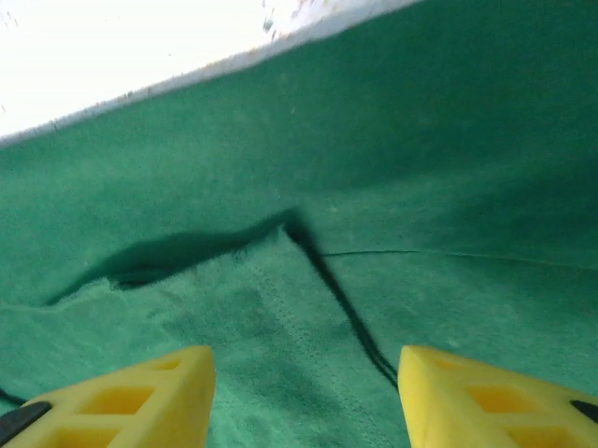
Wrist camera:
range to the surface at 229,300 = 0.156 meters
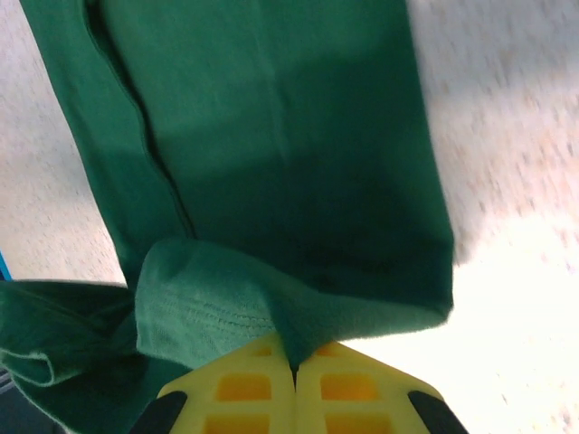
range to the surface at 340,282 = 0.196 meters
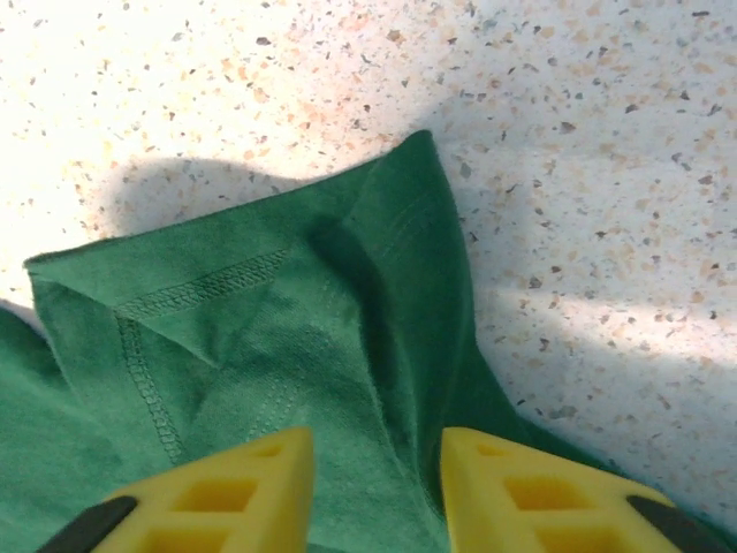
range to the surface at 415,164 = 0.122 meters
